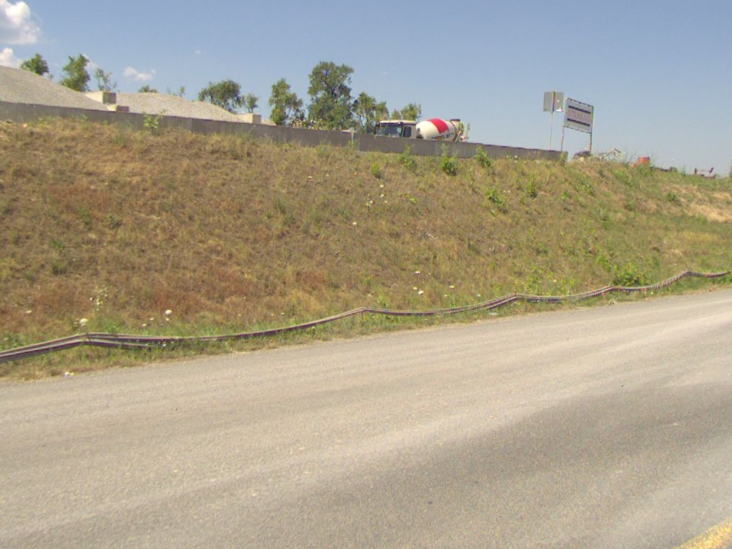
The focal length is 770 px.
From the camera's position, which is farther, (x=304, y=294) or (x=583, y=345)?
(x=304, y=294)

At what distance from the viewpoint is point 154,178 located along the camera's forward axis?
14900 mm

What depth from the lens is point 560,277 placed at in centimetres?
1883

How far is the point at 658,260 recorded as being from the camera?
22763mm

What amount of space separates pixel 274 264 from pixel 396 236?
4290 mm

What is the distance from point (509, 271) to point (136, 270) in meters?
9.30

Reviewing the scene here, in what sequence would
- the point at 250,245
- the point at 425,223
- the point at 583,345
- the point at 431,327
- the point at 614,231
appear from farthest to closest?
the point at 614,231 > the point at 425,223 > the point at 250,245 > the point at 431,327 > the point at 583,345

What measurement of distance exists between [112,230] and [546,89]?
21.2 m

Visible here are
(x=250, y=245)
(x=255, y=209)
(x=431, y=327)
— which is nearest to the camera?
(x=431, y=327)

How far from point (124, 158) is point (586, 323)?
9.30 meters

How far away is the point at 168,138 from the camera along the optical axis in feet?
53.8

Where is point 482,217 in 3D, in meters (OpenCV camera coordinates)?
(3.08, -1.46, 20.43)

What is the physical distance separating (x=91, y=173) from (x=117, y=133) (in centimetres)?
170

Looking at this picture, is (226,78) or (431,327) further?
(226,78)

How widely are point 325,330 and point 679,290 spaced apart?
391 inches

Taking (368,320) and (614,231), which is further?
(614,231)

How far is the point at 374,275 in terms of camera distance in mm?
15279

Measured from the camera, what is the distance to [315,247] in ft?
50.4

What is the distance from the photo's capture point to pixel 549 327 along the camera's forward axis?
10.8 m

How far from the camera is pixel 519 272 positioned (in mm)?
18385

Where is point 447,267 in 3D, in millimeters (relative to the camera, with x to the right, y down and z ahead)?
(1790, -167, 17146)

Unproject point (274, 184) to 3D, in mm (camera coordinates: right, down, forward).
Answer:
(-2045, -1946, 16992)

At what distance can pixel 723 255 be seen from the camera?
23.1 meters
